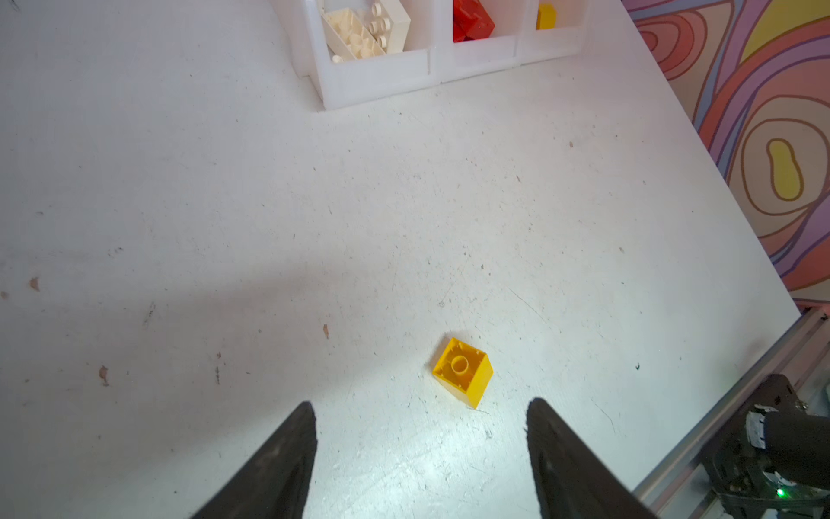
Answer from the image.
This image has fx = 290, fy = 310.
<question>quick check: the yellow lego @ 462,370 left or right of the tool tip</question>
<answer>In the photo, the yellow lego @ 462,370 is found to the right of the gripper.</answer>
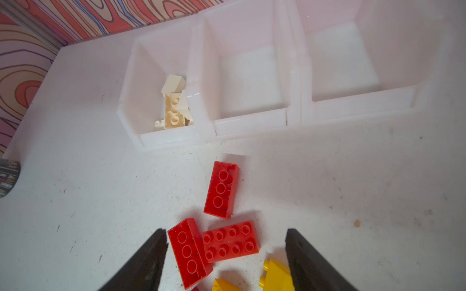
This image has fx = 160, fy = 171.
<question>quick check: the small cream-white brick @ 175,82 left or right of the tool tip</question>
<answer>In the photo, the small cream-white brick @ 175,82 is found to the left of the gripper.</answer>
